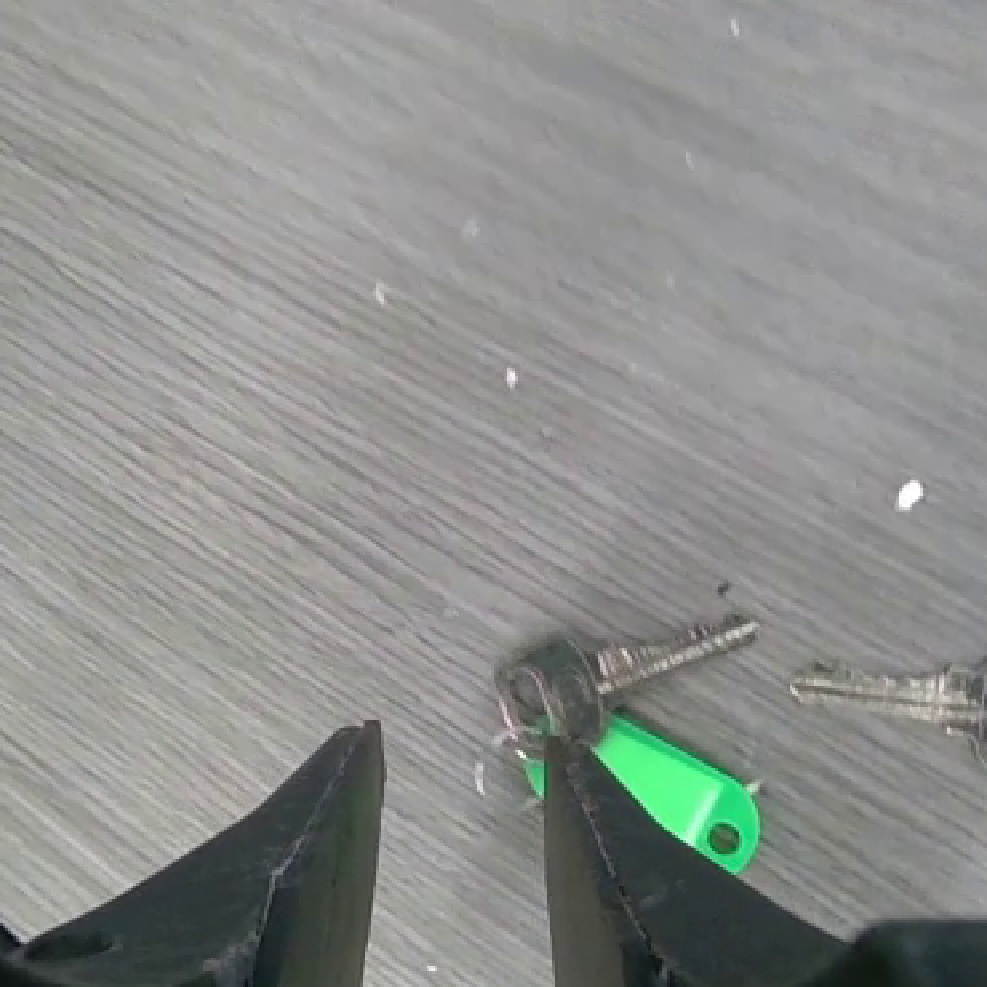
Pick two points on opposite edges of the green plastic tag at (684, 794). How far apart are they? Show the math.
Real size ≈ 3.5 cm
Endpoints: (603, 739), (756, 842)
Size in the image = √((756 - 603)² + (842 - 739)²) = 184 px
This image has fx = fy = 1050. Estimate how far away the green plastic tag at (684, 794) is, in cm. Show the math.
Distance = focal length × real size / size in the image = 1050 × 3.5 / 184 = 20.0 cm
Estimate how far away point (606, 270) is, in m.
0.20
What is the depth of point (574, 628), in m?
0.21
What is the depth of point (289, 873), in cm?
9.4
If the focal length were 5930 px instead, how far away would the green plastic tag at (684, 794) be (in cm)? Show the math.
Distance = focal length × real size / size in the image = 5930 × 3.5 / 184 = 112.8 cm
